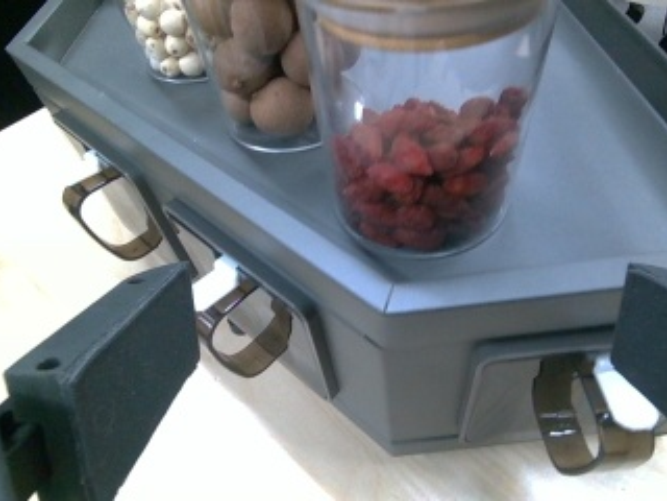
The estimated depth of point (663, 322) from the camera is 77 millimeters.
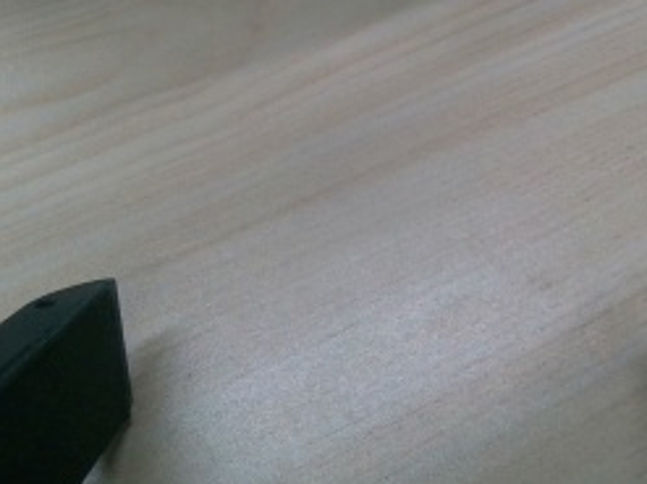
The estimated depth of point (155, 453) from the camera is 93 millimeters.
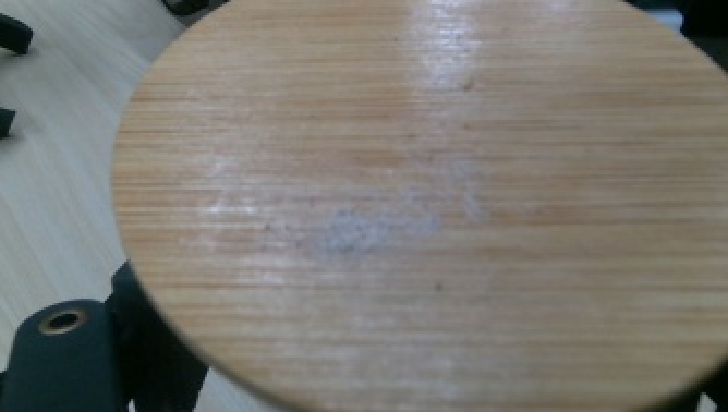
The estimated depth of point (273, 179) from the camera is 61 millimeters.
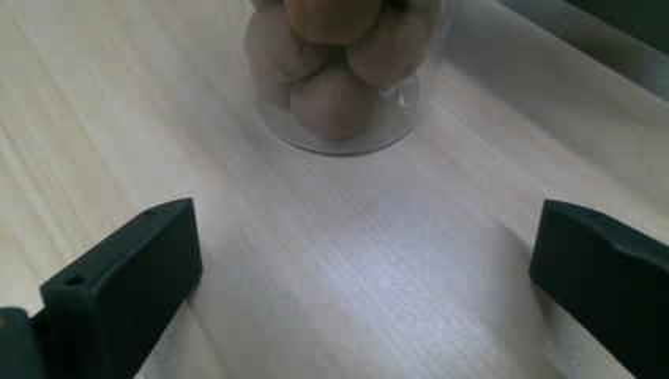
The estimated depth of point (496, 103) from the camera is 149 millimeters.
